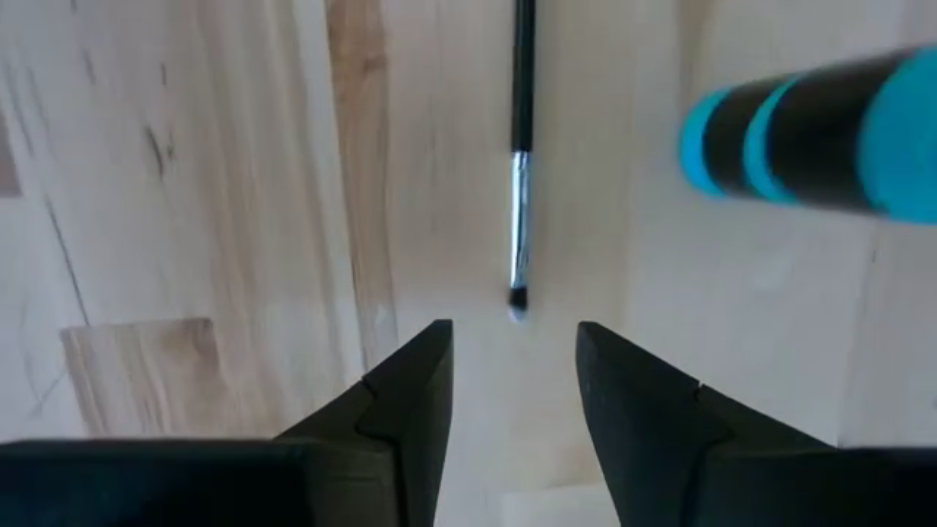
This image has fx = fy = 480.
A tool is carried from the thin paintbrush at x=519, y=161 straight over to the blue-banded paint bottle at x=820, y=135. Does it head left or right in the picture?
right
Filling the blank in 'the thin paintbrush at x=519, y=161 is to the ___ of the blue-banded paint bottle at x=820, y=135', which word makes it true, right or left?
left
